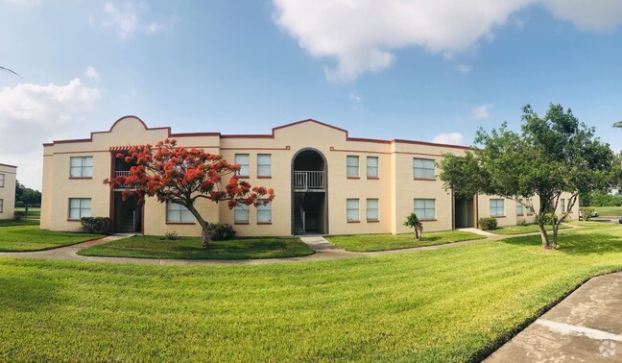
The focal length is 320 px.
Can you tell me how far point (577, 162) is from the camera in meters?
13.2

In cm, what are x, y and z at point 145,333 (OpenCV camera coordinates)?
(-277, 255, 530)

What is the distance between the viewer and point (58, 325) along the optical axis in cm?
550

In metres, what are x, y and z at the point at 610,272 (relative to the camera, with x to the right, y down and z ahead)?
(8.75, 2.65, 9.23)

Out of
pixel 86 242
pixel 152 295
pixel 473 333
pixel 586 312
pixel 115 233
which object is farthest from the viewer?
pixel 115 233

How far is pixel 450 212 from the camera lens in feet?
76.6

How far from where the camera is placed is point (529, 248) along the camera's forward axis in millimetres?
14127

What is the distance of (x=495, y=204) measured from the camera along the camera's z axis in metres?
25.8

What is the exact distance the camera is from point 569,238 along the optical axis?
1678cm

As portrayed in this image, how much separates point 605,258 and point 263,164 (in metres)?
17.0

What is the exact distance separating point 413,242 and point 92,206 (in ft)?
66.3

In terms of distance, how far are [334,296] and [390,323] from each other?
1.99m

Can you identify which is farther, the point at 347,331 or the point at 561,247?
the point at 561,247

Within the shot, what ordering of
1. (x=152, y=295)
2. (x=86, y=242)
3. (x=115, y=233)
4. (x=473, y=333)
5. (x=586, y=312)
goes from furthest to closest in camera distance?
1. (x=115, y=233)
2. (x=86, y=242)
3. (x=152, y=295)
4. (x=586, y=312)
5. (x=473, y=333)

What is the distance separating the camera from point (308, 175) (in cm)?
2195

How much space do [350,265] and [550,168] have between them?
9.11 meters

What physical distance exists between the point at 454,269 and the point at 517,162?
631 cm

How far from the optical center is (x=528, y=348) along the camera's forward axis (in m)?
4.73

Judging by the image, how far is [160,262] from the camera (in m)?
11.5

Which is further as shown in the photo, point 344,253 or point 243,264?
point 344,253

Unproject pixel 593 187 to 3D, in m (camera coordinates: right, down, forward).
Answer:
(11.39, 0.25, 12.76)

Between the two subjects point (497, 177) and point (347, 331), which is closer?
point (347, 331)

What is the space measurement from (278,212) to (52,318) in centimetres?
1488
